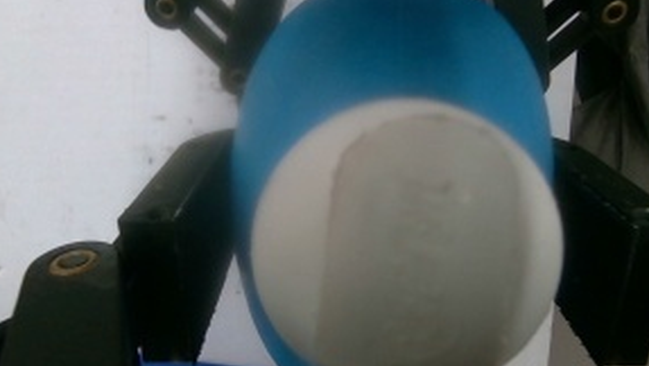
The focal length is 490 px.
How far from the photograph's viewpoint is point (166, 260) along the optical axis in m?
0.075

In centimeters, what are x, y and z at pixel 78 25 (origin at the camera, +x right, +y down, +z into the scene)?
(-18.3, -11.7, 35.7)

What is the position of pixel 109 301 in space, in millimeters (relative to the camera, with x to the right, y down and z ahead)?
(-28, 15, 64)

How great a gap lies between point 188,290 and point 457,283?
0.041 metres

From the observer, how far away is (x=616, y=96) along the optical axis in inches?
18.15

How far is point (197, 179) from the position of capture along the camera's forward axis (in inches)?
3.26

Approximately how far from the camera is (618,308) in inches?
2.97

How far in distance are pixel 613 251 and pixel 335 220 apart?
0.146 ft

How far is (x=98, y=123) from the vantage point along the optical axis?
362 millimetres

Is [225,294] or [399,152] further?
[225,294]

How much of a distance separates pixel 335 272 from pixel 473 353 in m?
0.022

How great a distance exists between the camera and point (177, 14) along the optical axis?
108 mm

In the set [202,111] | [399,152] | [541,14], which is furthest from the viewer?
[202,111]

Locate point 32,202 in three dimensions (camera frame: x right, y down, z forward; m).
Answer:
(-0.221, 0.014, 0.373)

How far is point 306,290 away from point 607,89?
0.500 metres

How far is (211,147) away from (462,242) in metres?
0.051

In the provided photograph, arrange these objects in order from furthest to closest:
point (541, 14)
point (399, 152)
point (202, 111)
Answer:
point (202, 111) → point (541, 14) → point (399, 152)

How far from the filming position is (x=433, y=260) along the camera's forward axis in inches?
2.60

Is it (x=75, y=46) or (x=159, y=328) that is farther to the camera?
(x=75, y=46)

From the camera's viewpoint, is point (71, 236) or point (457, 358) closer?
point (457, 358)

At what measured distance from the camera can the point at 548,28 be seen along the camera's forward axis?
0.104 metres

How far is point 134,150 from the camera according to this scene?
36.1 cm
